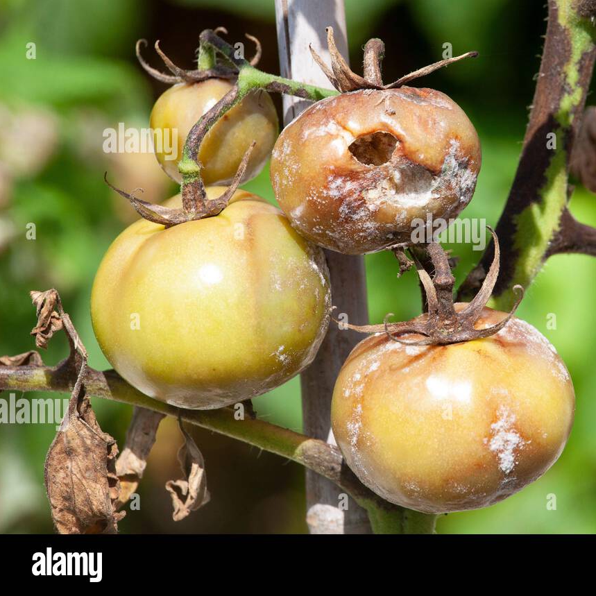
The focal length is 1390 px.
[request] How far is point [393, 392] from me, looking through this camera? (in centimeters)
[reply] 34.8
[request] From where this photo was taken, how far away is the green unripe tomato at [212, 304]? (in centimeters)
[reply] 35.2
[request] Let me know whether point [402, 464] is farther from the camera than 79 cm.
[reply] no
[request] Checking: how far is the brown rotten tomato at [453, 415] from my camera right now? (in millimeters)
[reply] 344
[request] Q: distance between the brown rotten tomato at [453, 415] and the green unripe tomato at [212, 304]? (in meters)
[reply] 0.067
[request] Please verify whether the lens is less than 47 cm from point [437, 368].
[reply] yes
